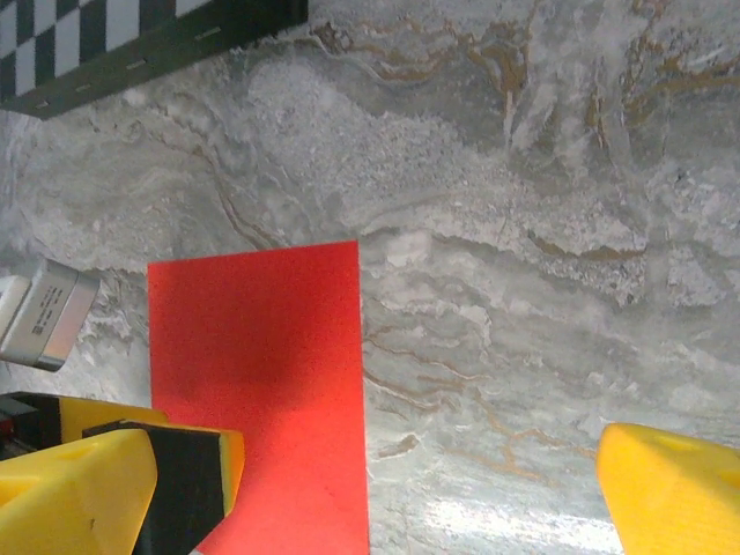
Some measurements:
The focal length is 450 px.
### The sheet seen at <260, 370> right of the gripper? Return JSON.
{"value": false}

